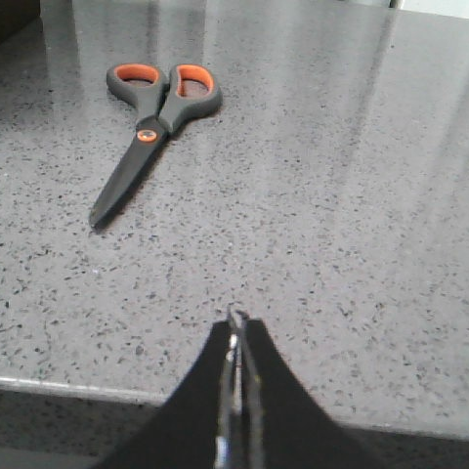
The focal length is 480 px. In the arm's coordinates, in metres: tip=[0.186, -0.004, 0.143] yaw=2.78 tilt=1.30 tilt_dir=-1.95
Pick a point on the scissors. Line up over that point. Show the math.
Scissors: pixel (194, 95)
Going straight down, the gripper lands at: (240, 412)
Offset right in the picture ≈ -0.025 m
Offset up in the picture ≈ 0.208 m
Picture right, in the arm's axes = (cos(yaw), sin(yaw)) = (cos(2.78), sin(2.78)) = (-0.935, 0.354)
Picture up, in the arm's axes = (-sin(yaw), cos(yaw)) = (-0.354, -0.935)
Move = offset right · picture right + offset up · picture up = -0.025 · (-0.935, 0.354) + 0.208 · (-0.354, -0.935) = (-0.050, -0.203) m
New position = tip + move = (0.186, -0.004) + (-0.050, -0.203) = (0.136, -0.207) m
Distance to move = √((-0.050)² + (-0.203)²) = 0.209 m
Lined up before moving (within 0.02 m)? 0.209 ≥ 0.02, so no
